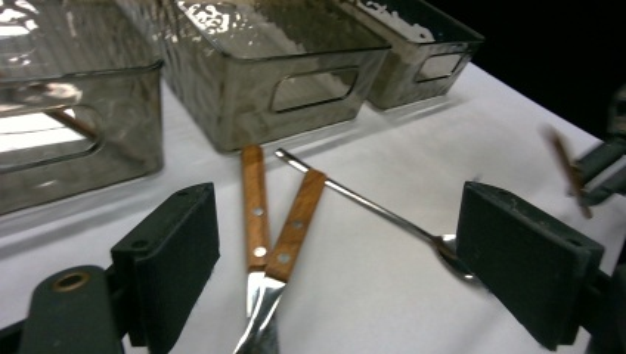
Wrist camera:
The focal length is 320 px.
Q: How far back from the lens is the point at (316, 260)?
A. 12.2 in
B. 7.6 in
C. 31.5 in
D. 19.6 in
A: B.
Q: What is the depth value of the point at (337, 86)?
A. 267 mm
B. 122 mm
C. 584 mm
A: A.
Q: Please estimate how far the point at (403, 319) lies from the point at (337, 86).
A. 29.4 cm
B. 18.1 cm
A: B.
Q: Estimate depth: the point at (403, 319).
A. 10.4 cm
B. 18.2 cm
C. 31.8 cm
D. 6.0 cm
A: B.
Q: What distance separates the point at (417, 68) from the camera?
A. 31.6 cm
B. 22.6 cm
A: A.
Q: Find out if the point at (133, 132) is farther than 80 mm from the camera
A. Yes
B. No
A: A.
